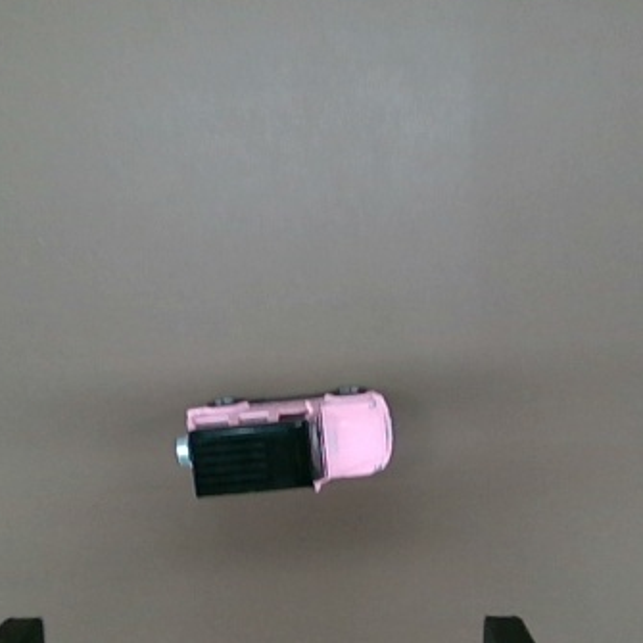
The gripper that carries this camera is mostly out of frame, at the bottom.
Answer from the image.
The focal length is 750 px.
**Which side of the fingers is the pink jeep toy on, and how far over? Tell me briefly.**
For the pink jeep toy: 1.2 in left.

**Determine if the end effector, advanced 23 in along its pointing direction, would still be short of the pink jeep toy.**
no

